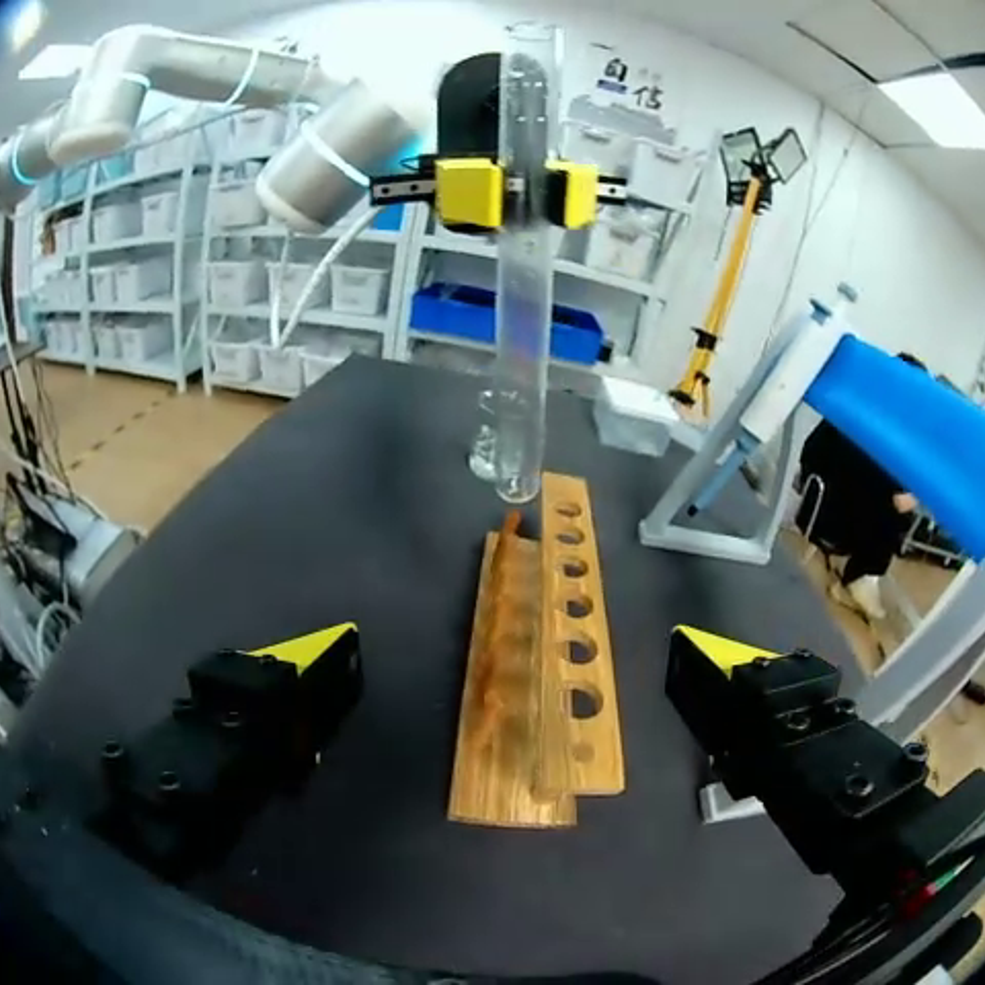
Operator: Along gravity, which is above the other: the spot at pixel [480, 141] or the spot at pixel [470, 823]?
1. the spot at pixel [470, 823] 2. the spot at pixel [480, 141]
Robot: 2. the spot at pixel [480, 141]
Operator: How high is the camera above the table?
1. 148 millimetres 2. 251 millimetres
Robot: 2. 251 millimetres
